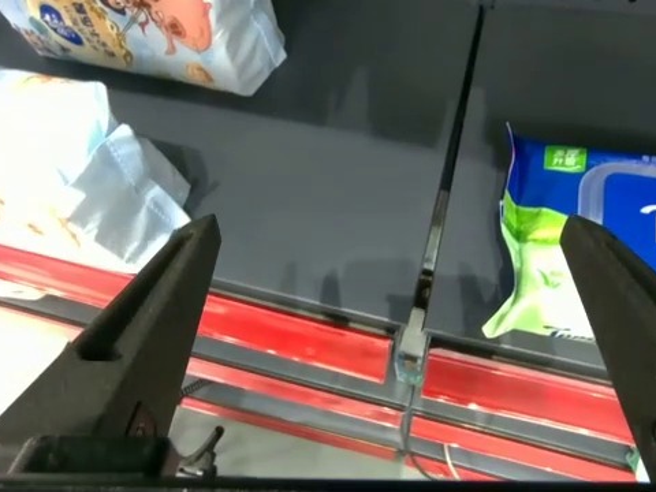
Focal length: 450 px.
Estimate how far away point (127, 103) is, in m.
0.369
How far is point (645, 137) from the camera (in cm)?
31.1
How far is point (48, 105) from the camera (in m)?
0.220
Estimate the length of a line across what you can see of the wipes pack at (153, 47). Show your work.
True size ~ 21.5 cm
Endpoints: (33, 47), (283, 47)
Apparent size = 283 - 33 = 250 px
